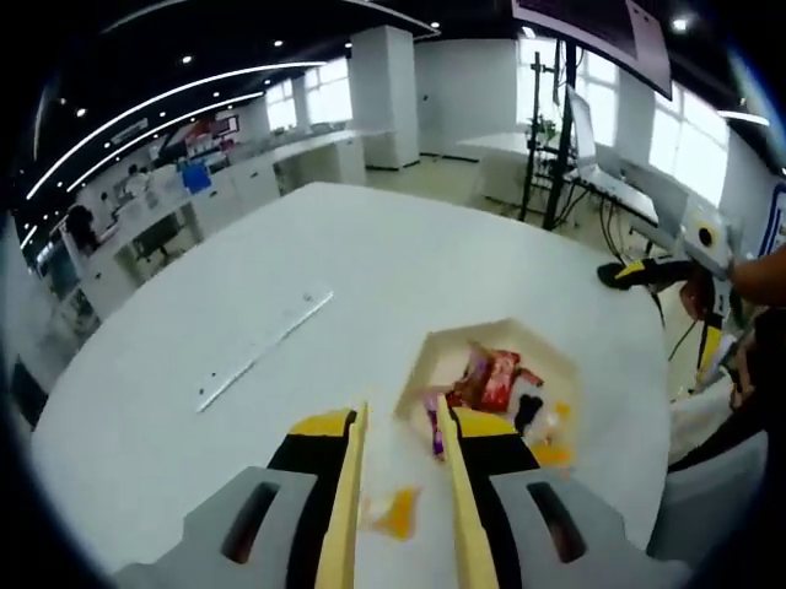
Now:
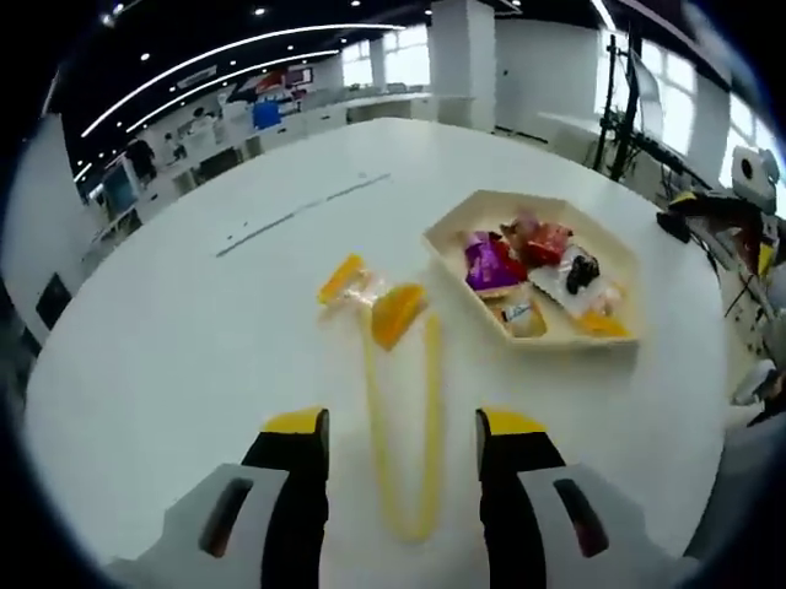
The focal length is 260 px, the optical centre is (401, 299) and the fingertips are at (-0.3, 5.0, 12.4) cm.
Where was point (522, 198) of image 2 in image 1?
[471, 330]
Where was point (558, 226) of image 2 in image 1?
[505, 354]
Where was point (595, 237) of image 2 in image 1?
[539, 354]
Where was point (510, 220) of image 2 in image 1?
[462, 366]
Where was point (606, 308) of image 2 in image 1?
[548, 437]
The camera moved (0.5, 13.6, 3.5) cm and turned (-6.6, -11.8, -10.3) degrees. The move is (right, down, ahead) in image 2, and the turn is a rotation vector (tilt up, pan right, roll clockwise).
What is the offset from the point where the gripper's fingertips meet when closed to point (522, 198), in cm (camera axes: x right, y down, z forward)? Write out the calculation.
Match in image 1: (471, 330)
Lens distortion: too large to triangulate
Depth by eye: about 25.5 cm
Right of the camera: about 13.6 cm
Down from the camera: about -11.4 cm
Offset = (right, down, depth) - fingertips = (13.6, -11.4, 25.5) - (-0.3, 5.0, 12.4) = (13.9, -16.4, 13.1) cm
Between the fingers? no
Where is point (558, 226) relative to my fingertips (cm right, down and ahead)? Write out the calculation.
Match in image 1: (505, 354)
Lens distortion: too large to triangulate
Depth by eye: about 21.7 cm
Right of the camera: about 15.5 cm
Down from the camera: about -7.2 cm
Offset = (right, down, depth) - fingertips = (15.5, -7.2, 21.7) - (-0.3, 5.0, 12.4) = (15.8, -12.2, 9.3) cm
Between the fingers? no
